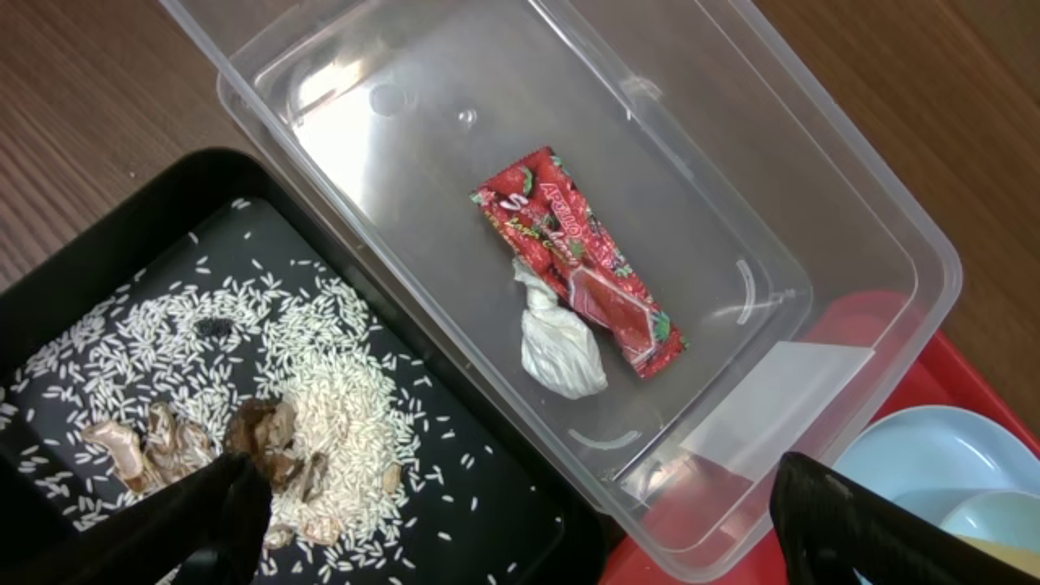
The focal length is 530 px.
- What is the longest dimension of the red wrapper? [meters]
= 0.134
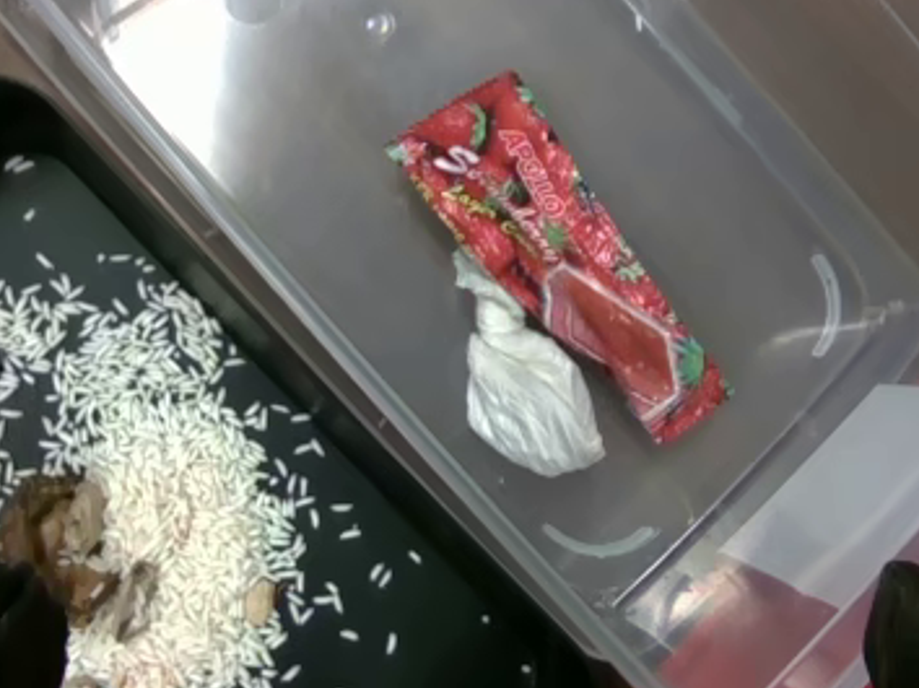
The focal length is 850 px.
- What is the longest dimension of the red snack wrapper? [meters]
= 0.134
